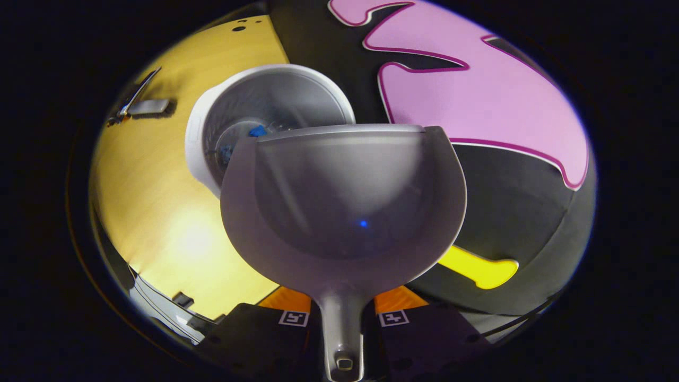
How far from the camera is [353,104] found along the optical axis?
0.826ft

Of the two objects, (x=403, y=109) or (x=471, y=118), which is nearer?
(x=471, y=118)

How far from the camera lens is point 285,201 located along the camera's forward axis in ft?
0.540

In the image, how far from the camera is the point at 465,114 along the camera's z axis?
124 millimetres

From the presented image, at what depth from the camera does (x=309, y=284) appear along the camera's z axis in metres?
0.106

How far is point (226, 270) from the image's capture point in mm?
395

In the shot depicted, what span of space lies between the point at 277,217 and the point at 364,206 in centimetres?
8.8

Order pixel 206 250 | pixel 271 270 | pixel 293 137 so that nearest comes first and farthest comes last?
pixel 271 270 < pixel 293 137 < pixel 206 250

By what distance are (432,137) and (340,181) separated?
11.5cm

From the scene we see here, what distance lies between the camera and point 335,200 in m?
0.168

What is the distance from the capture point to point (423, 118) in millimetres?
171

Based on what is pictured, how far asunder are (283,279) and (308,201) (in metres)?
0.089

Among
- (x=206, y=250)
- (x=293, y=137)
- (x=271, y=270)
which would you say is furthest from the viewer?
(x=206, y=250)

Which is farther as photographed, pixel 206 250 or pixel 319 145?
pixel 206 250

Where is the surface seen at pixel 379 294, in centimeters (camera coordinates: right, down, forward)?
(2.5, 7.3, 9.1)

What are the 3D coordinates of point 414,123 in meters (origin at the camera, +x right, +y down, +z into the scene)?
(0.095, -0.104, 0.186)

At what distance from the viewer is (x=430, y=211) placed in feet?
0.493

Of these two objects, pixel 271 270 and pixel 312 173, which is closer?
pixel 271 270

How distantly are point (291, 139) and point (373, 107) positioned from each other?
0.486 feet

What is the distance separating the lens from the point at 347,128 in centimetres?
15.9

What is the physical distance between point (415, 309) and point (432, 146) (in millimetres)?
171

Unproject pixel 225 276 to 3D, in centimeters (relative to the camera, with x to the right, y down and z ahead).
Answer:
(-37.4, 29.8, 39.7)
